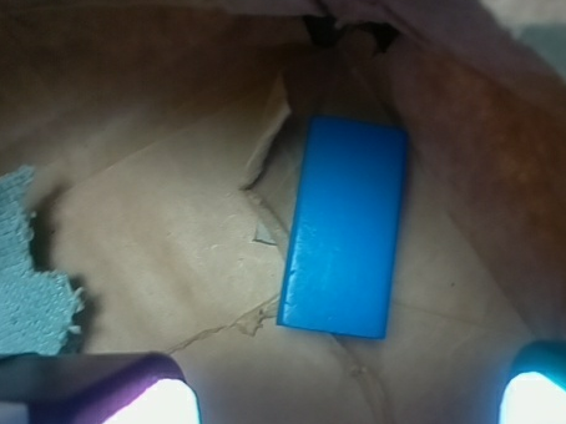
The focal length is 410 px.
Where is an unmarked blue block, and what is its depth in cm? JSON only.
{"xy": [344, 227], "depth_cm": 11.6}
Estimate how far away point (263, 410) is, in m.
0.123
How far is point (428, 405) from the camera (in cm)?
12.6
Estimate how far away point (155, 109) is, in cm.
13.1
